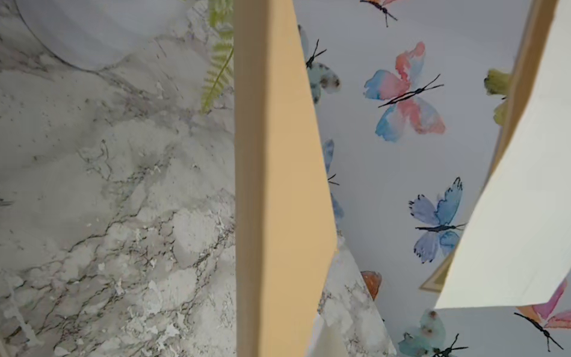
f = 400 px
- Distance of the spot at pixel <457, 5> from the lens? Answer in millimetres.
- 724 mm.
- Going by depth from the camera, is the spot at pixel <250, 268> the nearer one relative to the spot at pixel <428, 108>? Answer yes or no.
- Yes.
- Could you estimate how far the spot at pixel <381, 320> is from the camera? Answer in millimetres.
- 719 mm.
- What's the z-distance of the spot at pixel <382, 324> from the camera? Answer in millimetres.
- 718 mm.
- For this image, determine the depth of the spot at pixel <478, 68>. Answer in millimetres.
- 710 mm.
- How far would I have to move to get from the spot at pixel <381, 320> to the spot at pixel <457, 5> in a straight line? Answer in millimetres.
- 502 mm.
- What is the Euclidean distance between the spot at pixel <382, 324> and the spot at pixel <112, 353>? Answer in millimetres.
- 562 mm.
